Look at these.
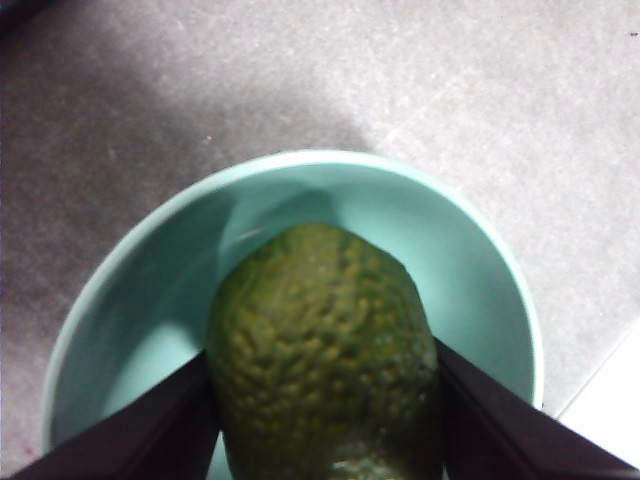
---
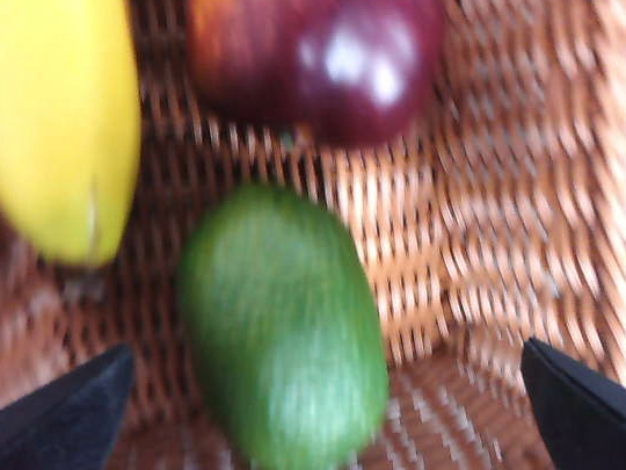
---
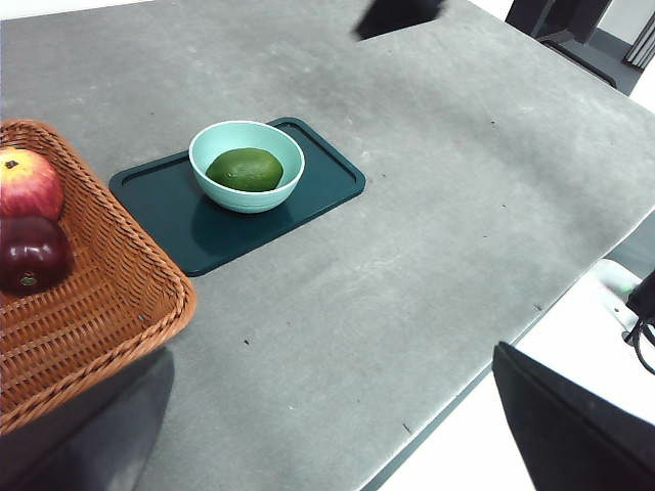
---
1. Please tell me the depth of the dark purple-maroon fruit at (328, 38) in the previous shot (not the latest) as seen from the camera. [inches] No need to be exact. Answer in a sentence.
The distance from the camera to the dark purple-maroon fruit at (328, 38) in the previous shot (not the latest) is 4 inches.
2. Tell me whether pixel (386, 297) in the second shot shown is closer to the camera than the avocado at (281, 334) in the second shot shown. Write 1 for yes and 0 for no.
0
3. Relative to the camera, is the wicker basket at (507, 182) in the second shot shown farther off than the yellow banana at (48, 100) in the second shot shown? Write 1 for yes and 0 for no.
1
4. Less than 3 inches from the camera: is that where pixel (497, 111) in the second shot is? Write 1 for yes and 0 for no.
0
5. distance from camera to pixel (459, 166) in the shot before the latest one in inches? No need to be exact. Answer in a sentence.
The image puts pixel (459, 166) in the shot before the latest one at a depth of 7 inches.
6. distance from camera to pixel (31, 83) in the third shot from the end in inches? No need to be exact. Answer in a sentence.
The depth of pixel (31, 83) in the third shot from the end is 5 inches.
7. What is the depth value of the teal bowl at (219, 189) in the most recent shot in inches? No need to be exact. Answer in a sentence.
The camera is separated from the teal bowl at (219, 189) in the most recent shot by 19 inches.
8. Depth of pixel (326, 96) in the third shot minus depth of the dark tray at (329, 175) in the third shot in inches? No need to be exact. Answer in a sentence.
Relative to the camera, pixel (326, 96) in the third shot is deeper than the dark tray at (329, 175) in the third shot by 5 inches.
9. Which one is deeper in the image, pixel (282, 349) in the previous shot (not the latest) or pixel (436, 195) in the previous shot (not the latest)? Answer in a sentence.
Of the pair pixel (436, 195) in the previous shot (not the latest) and pixel (282, 349) in the previous shot (not the latest), the one farther out is pixel (436, 195) in the previous shot (not the latest).
